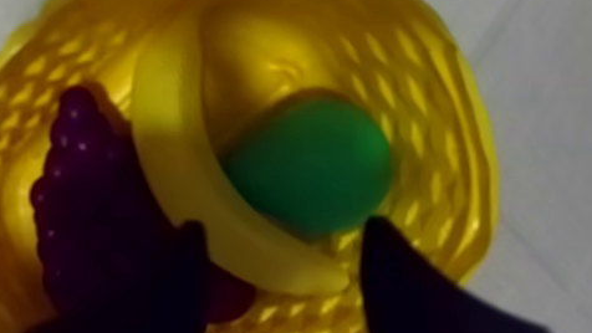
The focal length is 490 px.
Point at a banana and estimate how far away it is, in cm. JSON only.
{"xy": [253, 249], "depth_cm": 19.6}
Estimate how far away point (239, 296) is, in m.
0.211
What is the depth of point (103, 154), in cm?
18.5
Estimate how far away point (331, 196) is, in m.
0.203
